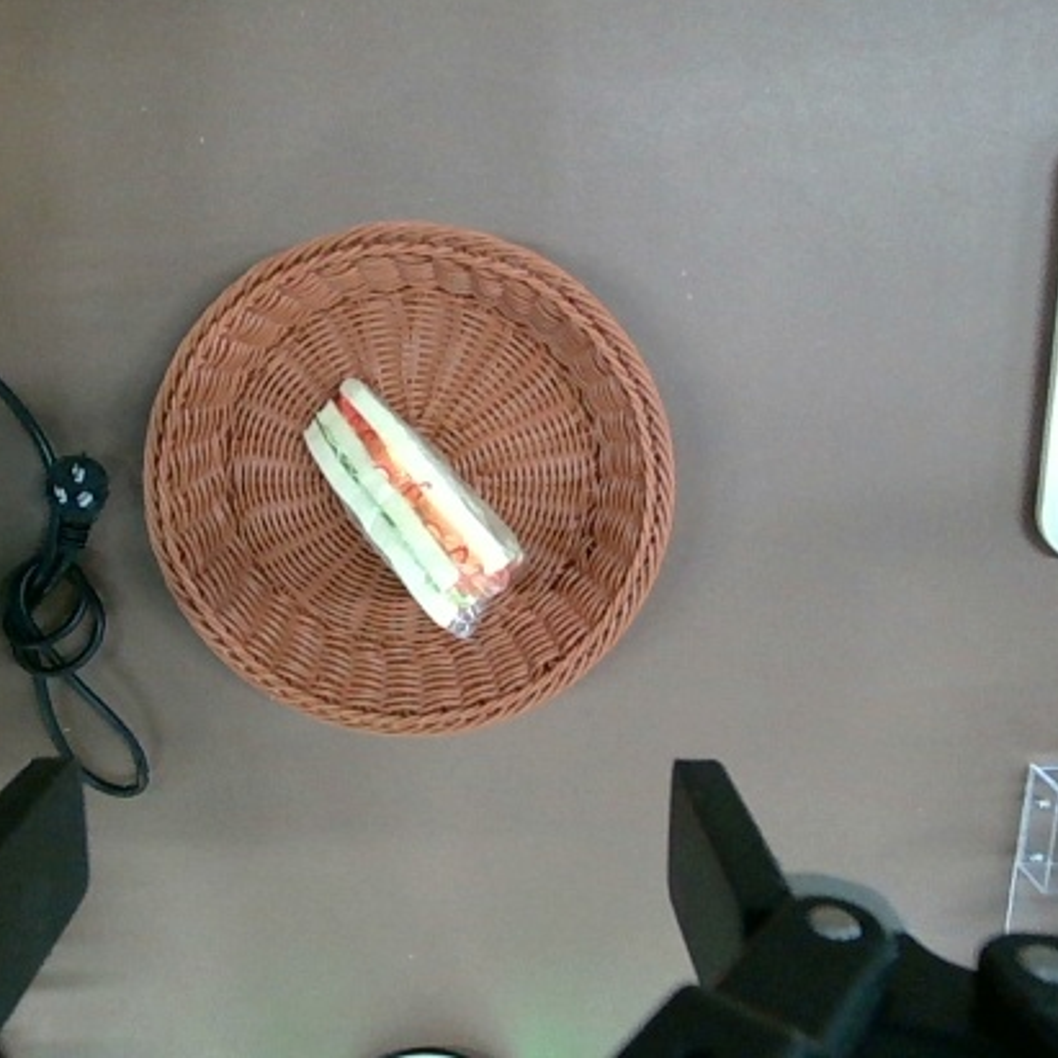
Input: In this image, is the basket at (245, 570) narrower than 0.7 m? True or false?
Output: True.
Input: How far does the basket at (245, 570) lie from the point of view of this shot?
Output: Approximately 59.8 cm.
